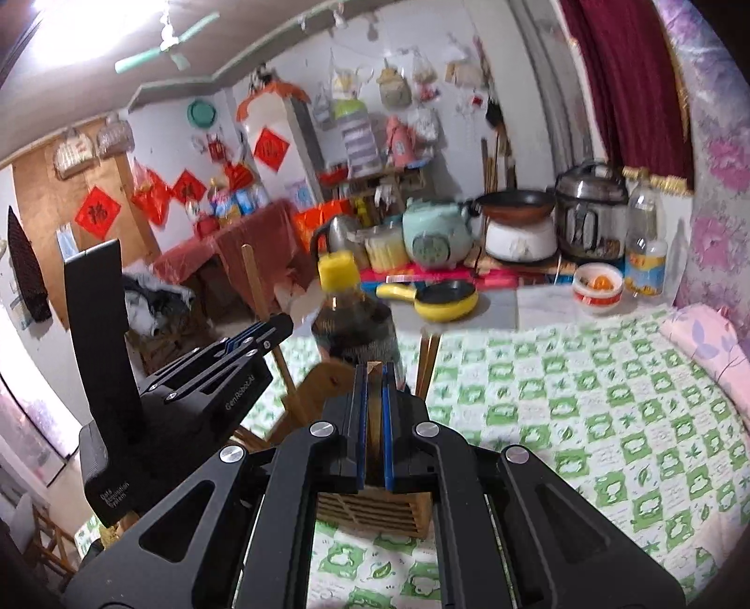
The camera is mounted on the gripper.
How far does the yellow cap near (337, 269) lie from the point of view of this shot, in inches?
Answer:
approx. 9.3 in
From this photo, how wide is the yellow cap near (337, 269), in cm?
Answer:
approx. 3.3 cm
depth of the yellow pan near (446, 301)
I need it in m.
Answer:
approx. 0.630 m
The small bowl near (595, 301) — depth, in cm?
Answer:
approx. 45.0 cm
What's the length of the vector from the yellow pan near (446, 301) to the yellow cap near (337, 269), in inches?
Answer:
approx. 17.2 in
